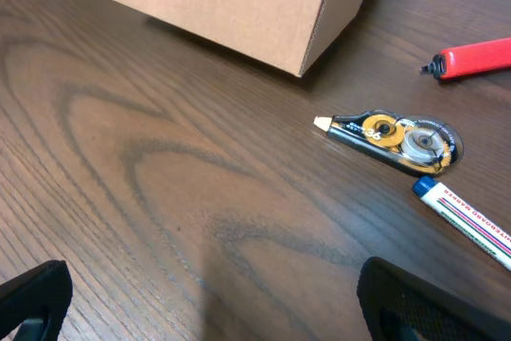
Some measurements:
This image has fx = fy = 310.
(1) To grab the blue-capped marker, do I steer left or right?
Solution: Right
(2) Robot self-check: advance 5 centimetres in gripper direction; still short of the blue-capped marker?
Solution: Yes
